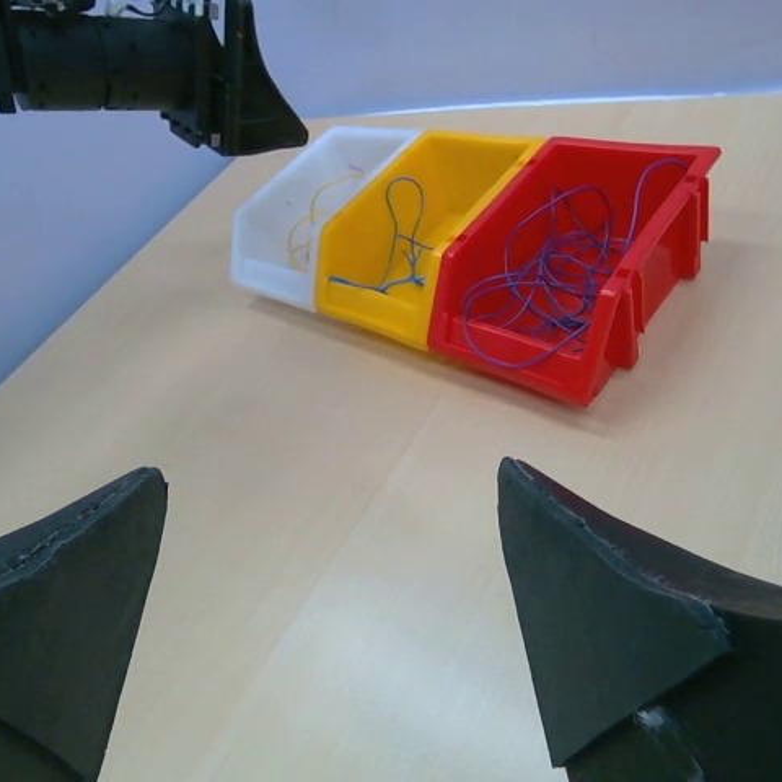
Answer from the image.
**Question:** Is the yellow bin at (383, 245) on the left or right of the gripper as seen in the photo?
**Answer:** Right

**Question:** How much approach distance remains between the fingertips and the yellow bin at (383, 245), in metres?
**Answer:** 0.360 meters

